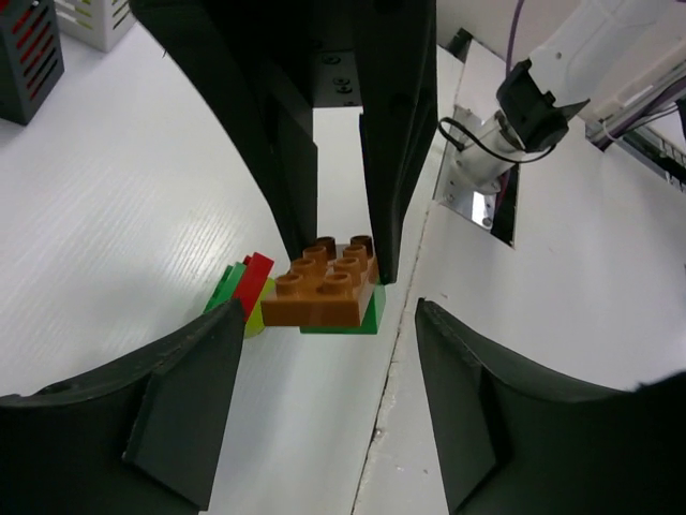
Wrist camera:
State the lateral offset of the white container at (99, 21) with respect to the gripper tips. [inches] For the white container at (99, 21): 8.6 inches to the left.
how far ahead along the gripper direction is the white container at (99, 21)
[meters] About 0.332 meters, forward only.
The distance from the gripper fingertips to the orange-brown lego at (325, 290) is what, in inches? 0.7 inches away.
